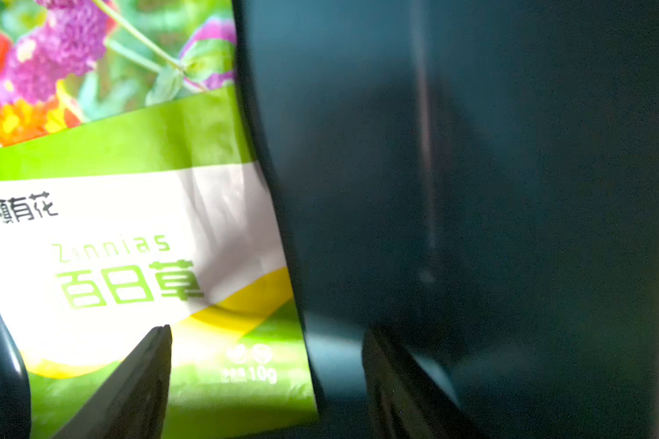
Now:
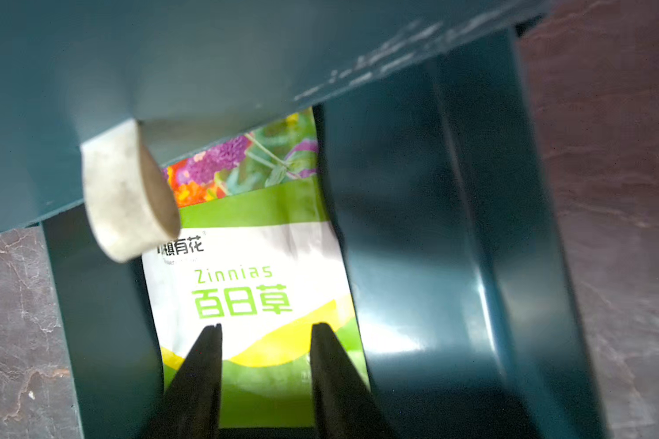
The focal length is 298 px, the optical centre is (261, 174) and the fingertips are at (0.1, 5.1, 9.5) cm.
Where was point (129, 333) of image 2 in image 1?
out of view
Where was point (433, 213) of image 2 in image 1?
[390, 141]
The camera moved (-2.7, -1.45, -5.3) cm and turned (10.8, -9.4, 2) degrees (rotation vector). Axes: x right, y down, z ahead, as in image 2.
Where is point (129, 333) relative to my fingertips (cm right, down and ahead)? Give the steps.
In image 1: out of view, so can't triangulate
Depth ≈ 16.8 cm
Right of the camera ≈ -7.5 cm
Down from the camera ≈ 8.4 cm
Offset = (right, down, depth) − fingertips = (-7.5, 8.4, 16.8) − (0.1, 5.1, 9.5) = (-7.6, 3.3, 7.3) cm
If I closed now, would that point be between the fingertips? no
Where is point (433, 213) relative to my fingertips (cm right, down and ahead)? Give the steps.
In image 1: (390, 141)
Lens distortion: small, but non-square pixels can throw off triangulation
Depth ≈ 13.9 cm
Right of the camera = (x − centre x) × depth / focal length = (433 − 261) × 13.9 / 298 = 8.0 cm
Down from the camera = (y − centre y) × depth / focal length = (213 − 174) × 13.9 / 298 = 1.8 cm
Offset = (right, down, depth) − fingertips = (8.0, 1.8, 13.9) − (0.1, 5.1, 9.5) = (7.9, -3.3, 4.4) cm
If I closed now, would that point be between the fingertips? no
